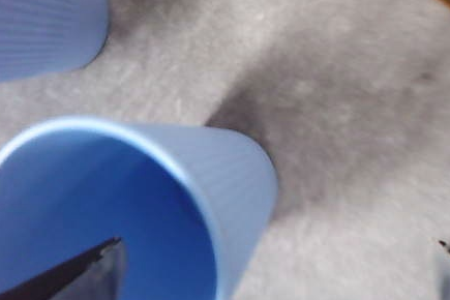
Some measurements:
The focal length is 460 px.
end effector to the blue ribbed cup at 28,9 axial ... 7.5 centimeters
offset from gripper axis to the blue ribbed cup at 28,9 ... left 9.9 centimeters and up 6.1 centimeters
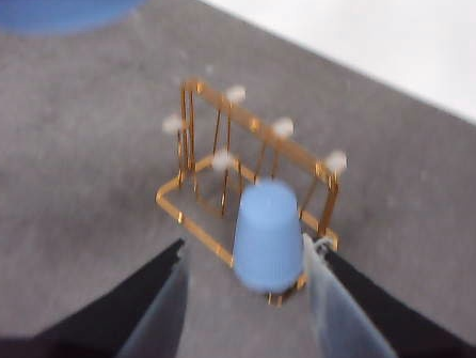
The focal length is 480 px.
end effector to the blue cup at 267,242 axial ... 28.6 centimeters
